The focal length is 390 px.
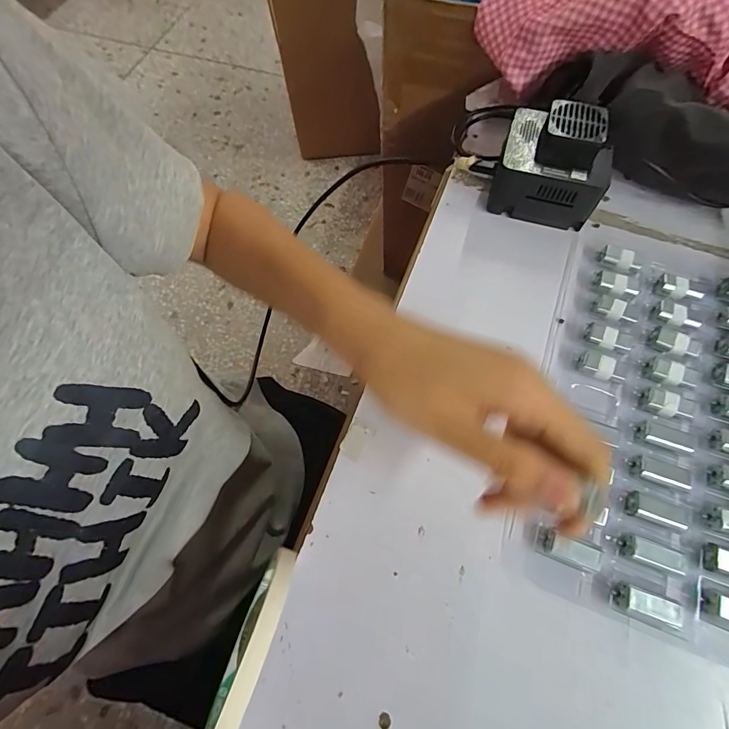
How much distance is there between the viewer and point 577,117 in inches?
11.39

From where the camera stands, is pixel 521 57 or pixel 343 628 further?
pixel 521 57

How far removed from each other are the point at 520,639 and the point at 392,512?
92 millimetres

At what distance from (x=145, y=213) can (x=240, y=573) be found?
1.019 ft

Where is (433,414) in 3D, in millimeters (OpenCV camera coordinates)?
(29, 21, 164)

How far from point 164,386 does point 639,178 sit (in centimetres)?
39.8

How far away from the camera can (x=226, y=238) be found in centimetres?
27.8

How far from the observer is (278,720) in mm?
198

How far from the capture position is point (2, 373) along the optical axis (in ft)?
0.503

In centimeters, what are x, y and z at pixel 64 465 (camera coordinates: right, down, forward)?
(-13.5, 4.5, 17.7)

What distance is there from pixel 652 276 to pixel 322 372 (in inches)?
34.07

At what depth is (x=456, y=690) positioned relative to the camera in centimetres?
20.4

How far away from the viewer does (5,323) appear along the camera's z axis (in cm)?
15.1

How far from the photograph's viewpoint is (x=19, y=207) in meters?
0.158

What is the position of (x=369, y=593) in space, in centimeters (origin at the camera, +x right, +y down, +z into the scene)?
(0.3, 12.9, 22.2)

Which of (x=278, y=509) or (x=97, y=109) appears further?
(x=278, y=509)

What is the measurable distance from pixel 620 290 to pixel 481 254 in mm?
105

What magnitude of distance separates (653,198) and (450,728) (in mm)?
404

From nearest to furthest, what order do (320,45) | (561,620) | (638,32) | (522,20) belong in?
(561,620) → (638,32) → (522,20) → (320,45)

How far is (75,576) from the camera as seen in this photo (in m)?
0.190

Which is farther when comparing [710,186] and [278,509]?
[278,509]

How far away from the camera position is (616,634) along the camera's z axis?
0.679 ft

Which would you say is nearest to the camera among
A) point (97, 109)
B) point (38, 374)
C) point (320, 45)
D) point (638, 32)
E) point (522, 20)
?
point (38, 374)
